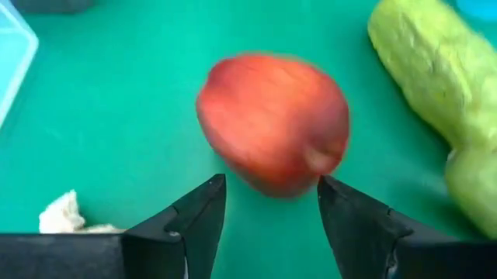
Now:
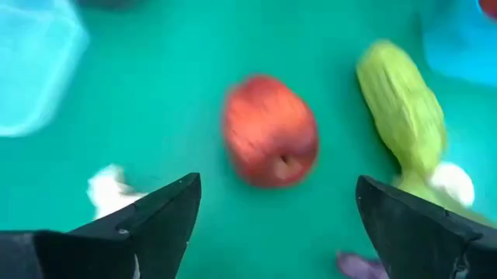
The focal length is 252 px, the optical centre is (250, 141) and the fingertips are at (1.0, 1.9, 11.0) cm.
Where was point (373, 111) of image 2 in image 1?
[397, 79]
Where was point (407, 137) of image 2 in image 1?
[454, 101]
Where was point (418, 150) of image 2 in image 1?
[476, 117]
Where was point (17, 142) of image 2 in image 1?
out of view
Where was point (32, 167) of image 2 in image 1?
out of view
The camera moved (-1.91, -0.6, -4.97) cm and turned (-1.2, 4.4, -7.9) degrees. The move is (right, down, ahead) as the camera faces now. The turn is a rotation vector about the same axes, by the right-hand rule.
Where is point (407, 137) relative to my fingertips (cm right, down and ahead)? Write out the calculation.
In image 1: (454, 101)
Lens distortion: small
Without the rotation = (454, 101) rotated by (1.2, -4.4, 7.9) degrees = (428, 124)
Shift in x = 428 - 407 = 21 px
Pixels from centre = 428 - 250 = 178 px
Depth = (focal length * move right - pixels from centre * move ahead) / shift = (252 * (-1.91) - 178 * (-4.97)) / 21 = (-481.32 - (-884.66)) / 21 = 403.34 / 21 = 19.2 cm
Right of the camera = (x - centre x) * depth / focal length = (407 - 250) * 19.2 / 252 = 12.0 cm
Down from the camera = (y - centre y) * depth / focal length = (137 - 141) * 19.2 / 252 = -0.3 cm
From the fingertips = (right, down, depth) - fingertips = (12.0, -0.3, 19.2) - (1.0, 1.9, 11.0) = (11.0, -2.2, 8.2) cm
Between the fingers? no
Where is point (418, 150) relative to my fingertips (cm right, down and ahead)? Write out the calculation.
In image 1: (476, 117)
Lens distortion: small
Without the rotation = (476, 117) rotated by (1.2, -4.4, 7.9) degrees = (445, 141)
Shift in x = 445 - 418 = 27 px
Pixels from centre = 445 - 250 = 195 px
Depth = (focal length * move right - pixels from centre * move ahead) / shift = (252 * (-1.91) - 195 * (-4.97)) / 27 = (-481.32 - (-969.15)) / 27 = 487.83 / 27 = 18.1 cm
Right of the camera = (x - centre x) * depth / focal length = (418 - 250) * 18.1 / 252 = 12.1 cm
Down from the camera = (y - centre y) * depth / focal length = (150 - 141) * 18.1 / 252 = 0.6 cm
From the fingertips = (right, down, depth) - fingertips = (12.1, 0.6, 18.1) - (1.0, 1.9, 11.0) = (11.1, -1.3, 7.1) cm
Between the fingers? no
